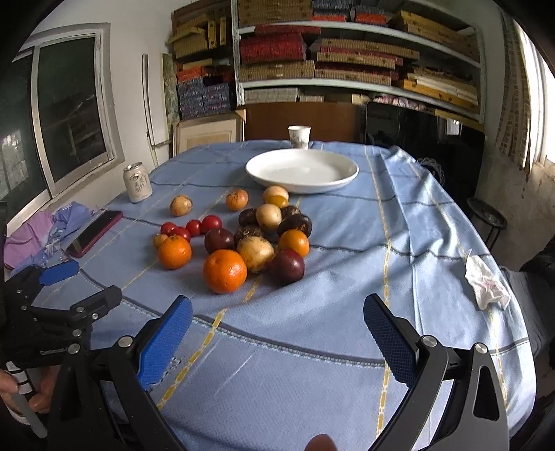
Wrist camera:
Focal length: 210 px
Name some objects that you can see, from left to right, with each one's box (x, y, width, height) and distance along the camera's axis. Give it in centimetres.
white beverage can: [123, 162, 30, 41], 41.3 cm
red cherry tomato: [160, 222, 17, 14], 30.4 cm
yellow potato: [170, 195, 23, 22], 36.7 cm
red cherry tomato: [172, 227, 19, 15], 29.6 cm
red cherry tomato: [185, 219, 16, 18], 31.5 cm
red cherry tomato: [200, 215, 23, 19], 31.7 cm
dark brown mushroom: [234, 225, 30, 22], 29.1 cm
yellow potato: [237, 236, 37, 37], 24.0 cm
dark brown mushroom: [238, 208, 20, 19], 32.9 cm
white oval plate: [246, 149, 113, 45], 51.9 cm
yellow potato: [256, 204, 26, 29], 30.2 cm
dark brown mushroom: [277, 214, 35, 23], 28.1 cm
dark brown mushroom: [281, 205, 20, 14], 31.4 cm
white paper cup: [288, 125, 23, 24], 63.4 cm

